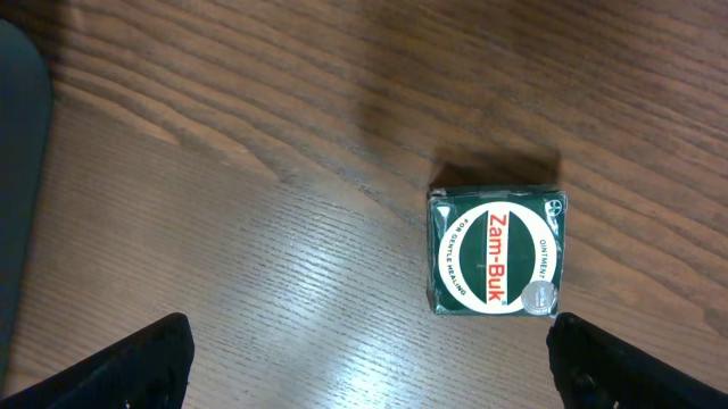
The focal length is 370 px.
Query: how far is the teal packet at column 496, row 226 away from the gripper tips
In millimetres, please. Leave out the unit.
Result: 103
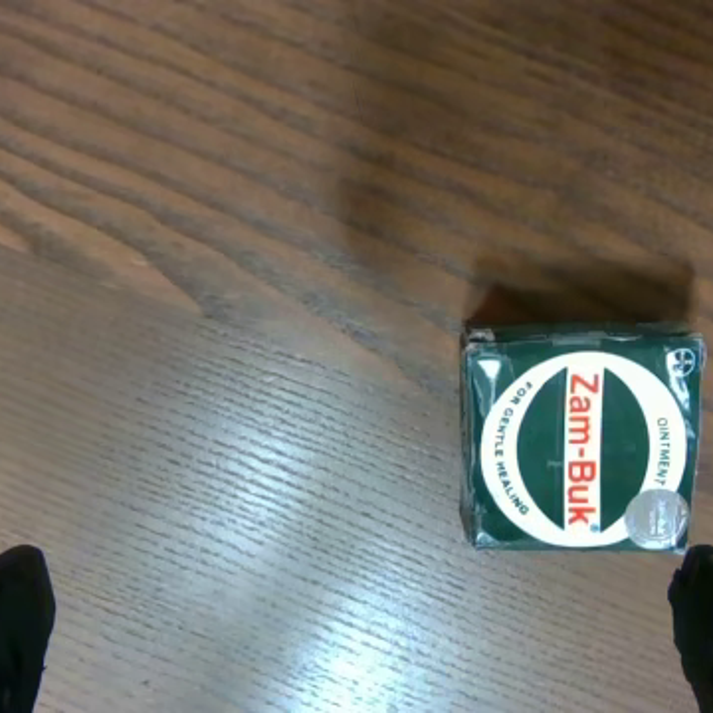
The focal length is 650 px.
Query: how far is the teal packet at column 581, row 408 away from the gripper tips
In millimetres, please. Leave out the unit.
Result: 102
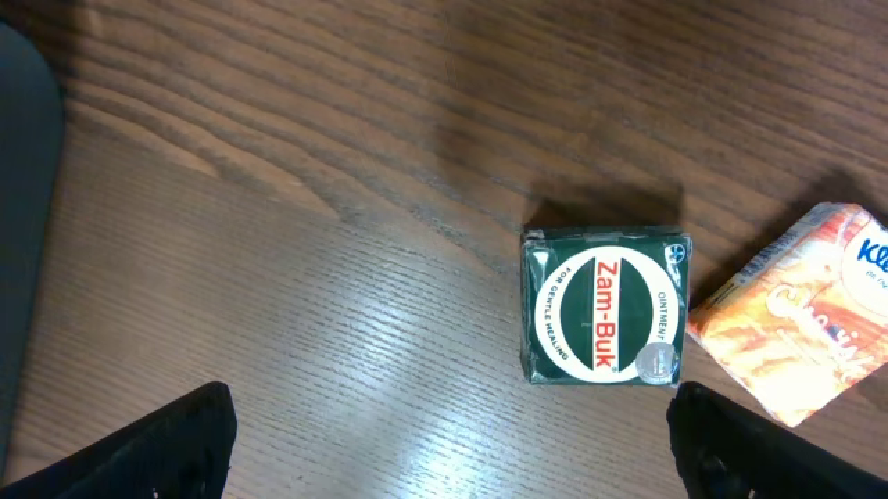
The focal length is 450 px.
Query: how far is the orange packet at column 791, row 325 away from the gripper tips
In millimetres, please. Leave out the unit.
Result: 148
